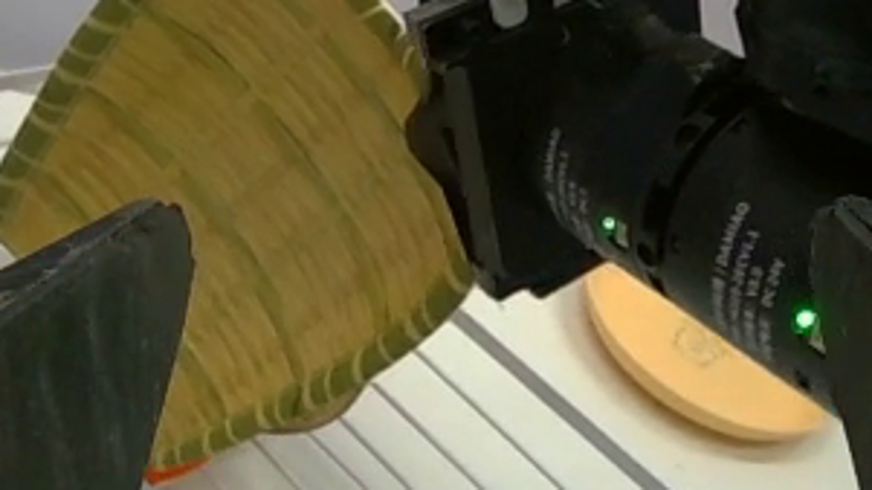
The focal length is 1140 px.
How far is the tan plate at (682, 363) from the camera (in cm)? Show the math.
Real size ≈ 16.3 cm
Opposite edges: (585, 296), (790, 439)
Apparent size = √((790 - 585)² + (439 - 296)²) = 250 px
Depth = focal length · real size / apparent size = 1140 · 16.3 / 250 = 74.3 cm
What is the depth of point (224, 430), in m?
0.434
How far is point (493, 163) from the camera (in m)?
0.275
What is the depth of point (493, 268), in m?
0.292
